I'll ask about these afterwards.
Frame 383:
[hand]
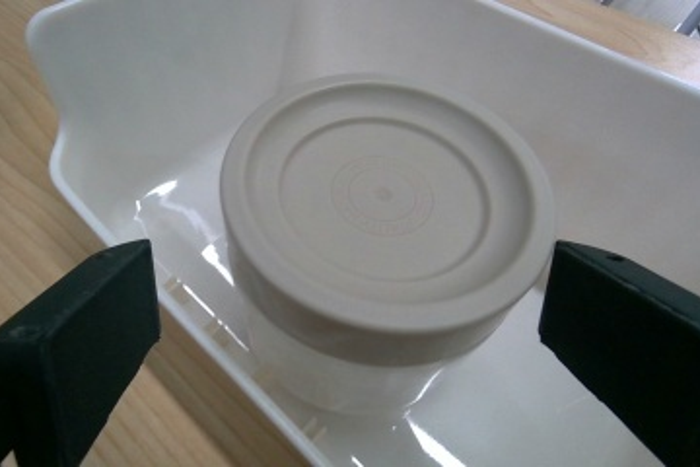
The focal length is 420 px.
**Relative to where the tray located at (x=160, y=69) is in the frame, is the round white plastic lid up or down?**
down

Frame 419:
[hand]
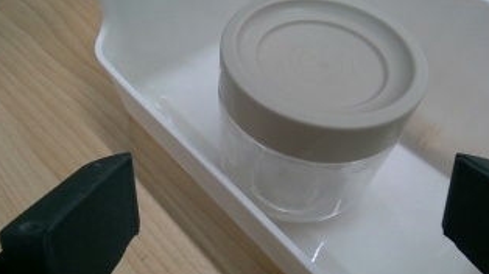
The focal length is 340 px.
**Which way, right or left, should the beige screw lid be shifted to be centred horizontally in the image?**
left

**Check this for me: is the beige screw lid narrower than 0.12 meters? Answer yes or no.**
yes

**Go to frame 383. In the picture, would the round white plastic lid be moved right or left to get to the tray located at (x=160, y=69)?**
left

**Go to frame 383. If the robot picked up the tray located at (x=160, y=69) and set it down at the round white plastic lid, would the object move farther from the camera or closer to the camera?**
closer

